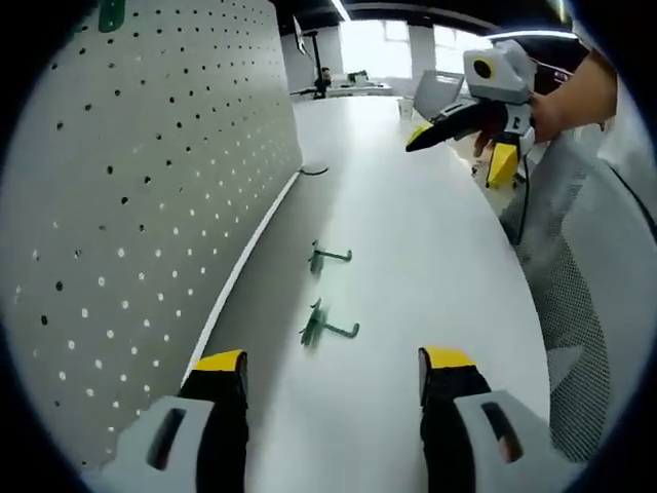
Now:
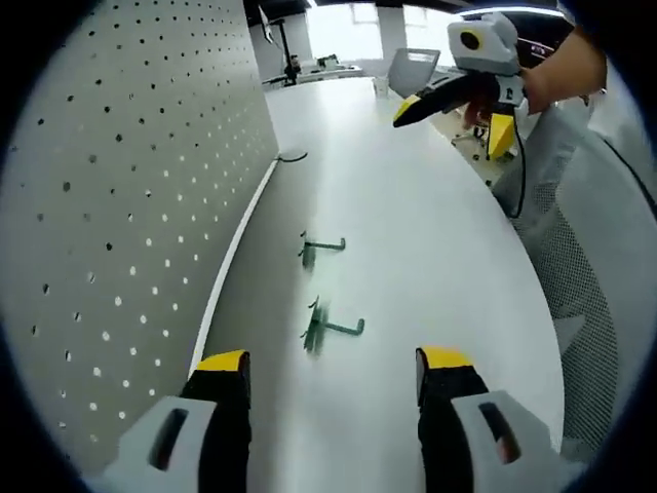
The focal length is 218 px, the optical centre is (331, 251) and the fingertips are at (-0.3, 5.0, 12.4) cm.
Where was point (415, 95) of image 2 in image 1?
[428, 121]
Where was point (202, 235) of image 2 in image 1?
[211, 249]
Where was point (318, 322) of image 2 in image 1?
[317, 322]
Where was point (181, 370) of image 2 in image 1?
[177, 373]
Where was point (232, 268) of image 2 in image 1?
[240, 278]
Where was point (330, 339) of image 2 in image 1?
[326, 338]
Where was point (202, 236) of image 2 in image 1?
[211, 250]
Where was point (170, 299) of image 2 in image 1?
[175, 306]
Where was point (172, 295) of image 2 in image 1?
[177, 302]
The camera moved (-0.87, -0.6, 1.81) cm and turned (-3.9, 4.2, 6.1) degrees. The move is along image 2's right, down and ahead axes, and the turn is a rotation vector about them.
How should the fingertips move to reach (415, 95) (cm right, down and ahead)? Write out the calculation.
In image 1: (428, 121)
Lens distortion: too large to triangulate
Depth by eye ≈ 18.2 cm
Right of the camera ≈ 9.4 cm
Down from the camera ≈ -17.3 cm
Offset = (right, down, depth) − fingertips = (9.4, -17.3, 18.2) − (-0.3, 5.0, 12.4) = (9.7, -22.3, 5.8) cm
Between the fingers? no
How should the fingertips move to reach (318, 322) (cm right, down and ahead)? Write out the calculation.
In image 1: (317, 322)
Lens distortion: small
Corrected for the turn = (317, 322) rotated by (3.9, -4.2, -6.1) degrees = (308, 308)
Parallax in y = 308 − 322 = -14 px
Pixels from centre = 308 − 251 = 57 px
Depth = (focal length × move down − pixels from centre × move ahead) / parallax = (218 × (-0.6) − 57 × 1.81) / (-14) = (-130.8 − 103.17) / (-14) = -233.97 / (-14) = 16.7 cm
Right of the camera ≈ -1.0 cm
Down from the camera ≈ 5.7 cm
Offset = (right, down, depth) − fingertips = (-1.0, 5.7, 16.7) − (-0.3, 5.0, 12.4) = (-0.7, 0.7, 4.3) cm
Between the fingers? no
